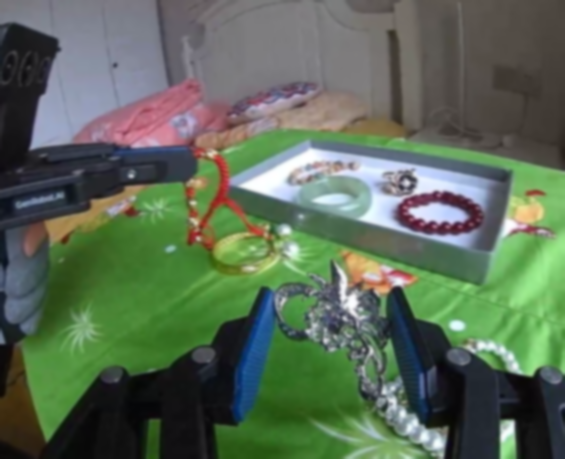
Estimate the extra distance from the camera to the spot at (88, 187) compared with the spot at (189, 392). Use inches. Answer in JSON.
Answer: {"value_in": 2.6}
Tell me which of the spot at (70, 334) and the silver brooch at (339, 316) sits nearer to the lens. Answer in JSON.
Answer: {"value": "silver brooch at (339, 316)"}
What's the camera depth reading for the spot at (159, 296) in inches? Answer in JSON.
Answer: {"value_in": 10.3}
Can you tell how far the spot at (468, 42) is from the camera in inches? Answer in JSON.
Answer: {"value_in": 31.1}
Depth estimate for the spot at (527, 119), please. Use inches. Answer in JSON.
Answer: {"value_in": 30.3}
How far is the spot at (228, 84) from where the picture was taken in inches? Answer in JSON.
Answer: {"value_in": 65.3}
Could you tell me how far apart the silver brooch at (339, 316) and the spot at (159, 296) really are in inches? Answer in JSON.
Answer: {"value_in": 7.8}
